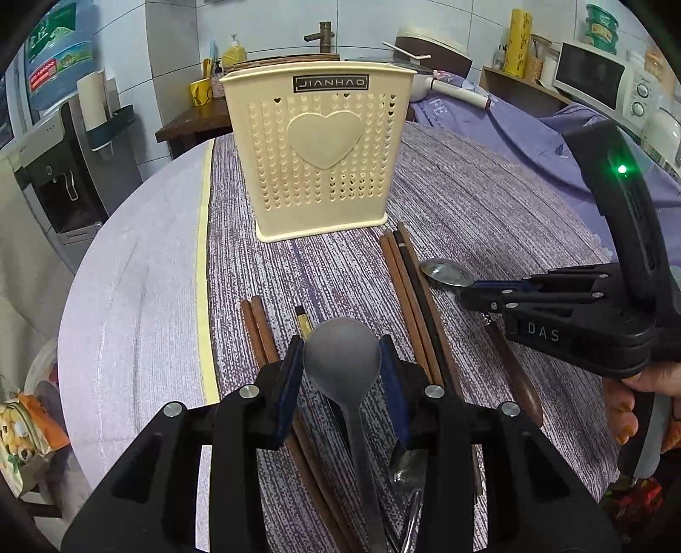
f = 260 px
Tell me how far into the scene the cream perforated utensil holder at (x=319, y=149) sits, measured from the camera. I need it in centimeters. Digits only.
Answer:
18.4
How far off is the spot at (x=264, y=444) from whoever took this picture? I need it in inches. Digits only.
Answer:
2.5
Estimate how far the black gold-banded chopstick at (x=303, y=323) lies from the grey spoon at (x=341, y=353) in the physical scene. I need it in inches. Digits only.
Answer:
3.1
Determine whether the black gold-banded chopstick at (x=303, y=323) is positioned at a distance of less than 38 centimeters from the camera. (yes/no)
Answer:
yes
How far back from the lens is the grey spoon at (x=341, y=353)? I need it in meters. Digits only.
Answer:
0.112
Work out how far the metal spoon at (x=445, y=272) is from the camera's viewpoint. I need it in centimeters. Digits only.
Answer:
21.3
